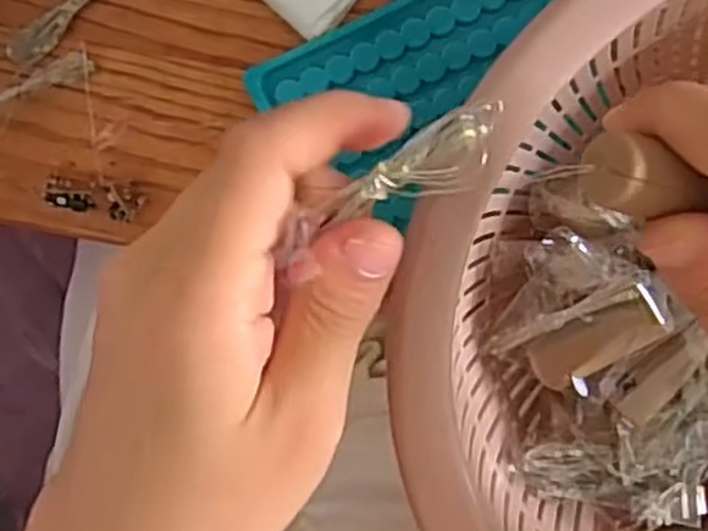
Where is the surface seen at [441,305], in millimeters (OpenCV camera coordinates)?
(26, 12, 253)

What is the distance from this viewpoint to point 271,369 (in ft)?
0.615

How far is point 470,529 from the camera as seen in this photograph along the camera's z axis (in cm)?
27.0

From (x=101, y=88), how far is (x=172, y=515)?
226mm

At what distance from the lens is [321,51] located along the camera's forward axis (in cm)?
34.9

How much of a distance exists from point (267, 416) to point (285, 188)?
0.049 meters

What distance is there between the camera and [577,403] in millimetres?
325

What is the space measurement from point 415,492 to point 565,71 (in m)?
0.134

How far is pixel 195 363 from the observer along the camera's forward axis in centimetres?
17.4

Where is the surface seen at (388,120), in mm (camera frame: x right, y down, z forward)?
(8, -32, 186)

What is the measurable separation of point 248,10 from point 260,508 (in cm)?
22.5

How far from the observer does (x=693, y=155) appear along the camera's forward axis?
0.550 ft

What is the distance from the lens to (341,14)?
34.6 cm

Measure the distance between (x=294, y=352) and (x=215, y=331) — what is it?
0.066 ft

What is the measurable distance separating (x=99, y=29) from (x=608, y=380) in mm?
247

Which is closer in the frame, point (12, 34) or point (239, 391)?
point (239, 391)

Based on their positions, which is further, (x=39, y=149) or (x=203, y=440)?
(x=39, y=149)

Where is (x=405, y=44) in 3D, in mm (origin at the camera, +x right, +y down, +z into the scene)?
(22, -92, 347)

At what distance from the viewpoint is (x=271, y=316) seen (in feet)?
0.621

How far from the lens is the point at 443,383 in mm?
261
